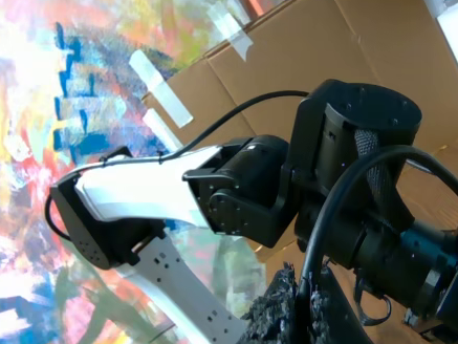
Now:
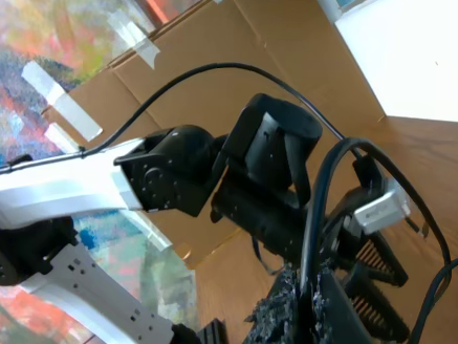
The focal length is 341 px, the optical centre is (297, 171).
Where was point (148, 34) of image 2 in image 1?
[243, 25]
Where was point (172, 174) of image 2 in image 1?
moved
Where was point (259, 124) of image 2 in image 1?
moved
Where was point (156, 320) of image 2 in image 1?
[232, 322]
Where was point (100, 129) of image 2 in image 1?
[190, 117]
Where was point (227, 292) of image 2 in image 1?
hidden
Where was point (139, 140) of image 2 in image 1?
moved
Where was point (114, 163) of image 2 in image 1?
moved
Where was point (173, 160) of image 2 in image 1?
moved
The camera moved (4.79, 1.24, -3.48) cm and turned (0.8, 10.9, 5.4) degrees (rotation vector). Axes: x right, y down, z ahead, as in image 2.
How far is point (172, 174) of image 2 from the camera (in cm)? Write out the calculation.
Match in image 1: it moved, so can't triangulate
Depth by eye ≈ 28.9 cm
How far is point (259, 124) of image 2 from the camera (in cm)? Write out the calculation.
Match in image 1: it moved, so can't triangulate
Depth by eye ≈ 28.3 cm
